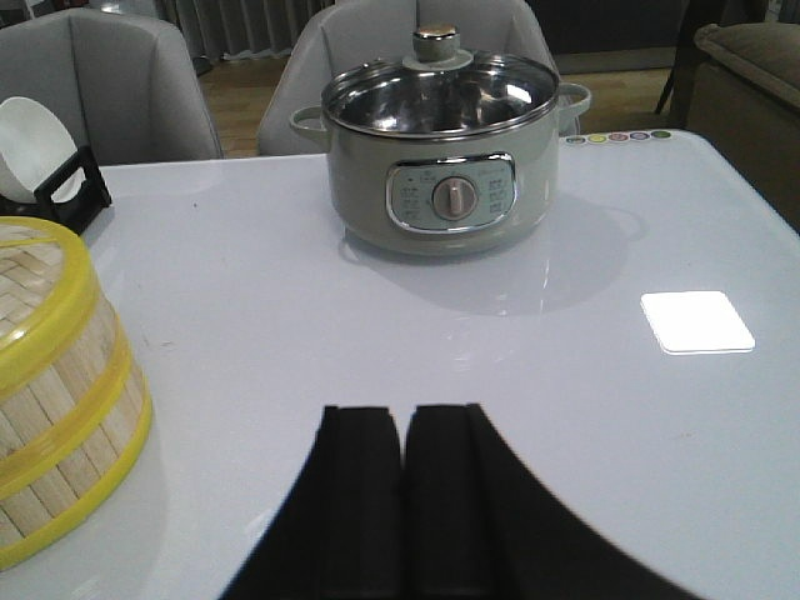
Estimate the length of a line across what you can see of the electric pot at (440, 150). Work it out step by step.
Real size ~ 25.7 cm
Opposite edges: (323, 90), (549, 203)
Size in the image = sqrt((549 - 323)**2 + (203 - 90)**2) = 253 px
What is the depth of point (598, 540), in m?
0.08
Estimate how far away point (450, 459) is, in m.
0.10
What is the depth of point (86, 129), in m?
1.00
